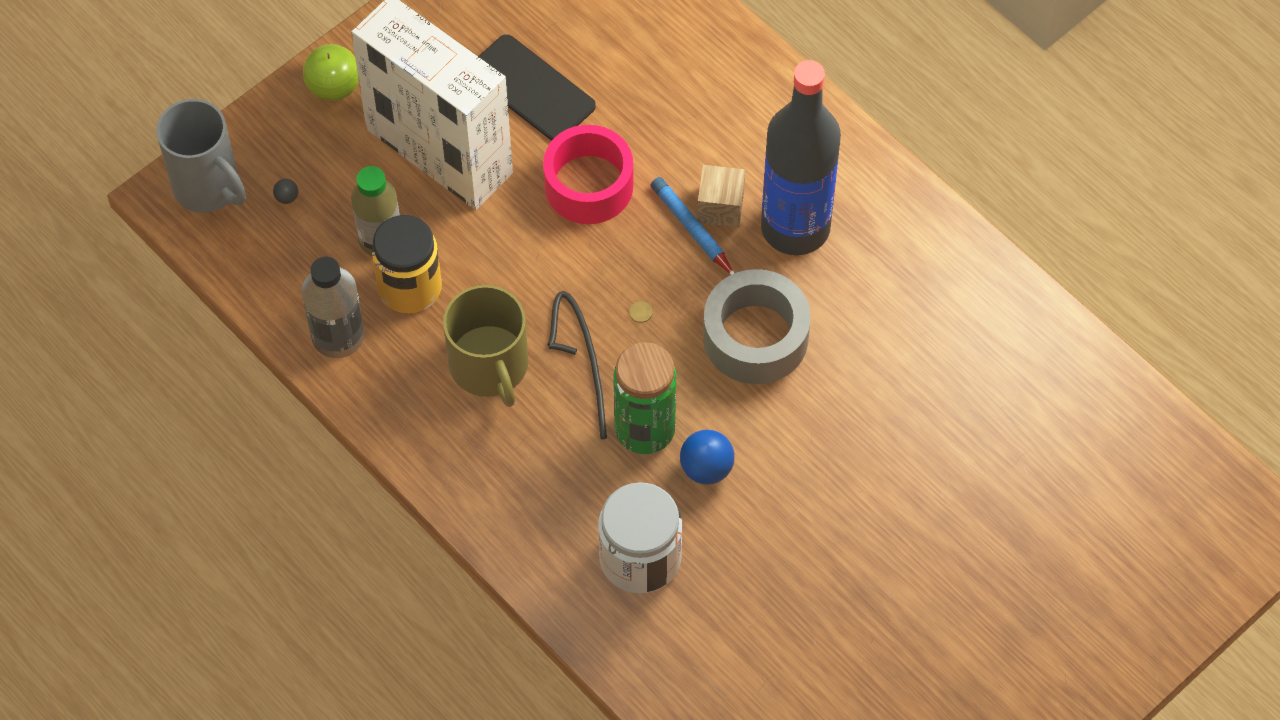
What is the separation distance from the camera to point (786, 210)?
3115mm

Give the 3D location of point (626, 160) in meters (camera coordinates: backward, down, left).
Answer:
(-3.194, -0.215, 0.015)

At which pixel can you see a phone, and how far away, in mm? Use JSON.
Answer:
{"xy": [537, 88], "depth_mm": 3284}

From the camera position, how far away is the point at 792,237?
124.47 inches

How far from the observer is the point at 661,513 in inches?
115.85

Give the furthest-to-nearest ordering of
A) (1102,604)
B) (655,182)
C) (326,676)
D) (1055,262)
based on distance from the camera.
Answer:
(1055,262), (326,676), (655,182), (1102,604)

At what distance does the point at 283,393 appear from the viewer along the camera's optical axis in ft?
13.199

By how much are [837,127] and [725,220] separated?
214mm

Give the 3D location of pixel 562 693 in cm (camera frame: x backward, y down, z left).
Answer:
(-382.2, 43.1, 10.0)

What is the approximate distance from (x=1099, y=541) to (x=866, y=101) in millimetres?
1331

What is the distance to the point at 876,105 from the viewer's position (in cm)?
423.5

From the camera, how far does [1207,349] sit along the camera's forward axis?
405.2 cm

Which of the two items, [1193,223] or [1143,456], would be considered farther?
[1193,223]

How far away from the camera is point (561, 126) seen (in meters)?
3.261

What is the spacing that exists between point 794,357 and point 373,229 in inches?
18.38

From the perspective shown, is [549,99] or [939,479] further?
[549,99]

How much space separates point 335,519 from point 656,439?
3.241 ft

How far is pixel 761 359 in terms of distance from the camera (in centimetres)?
308.2
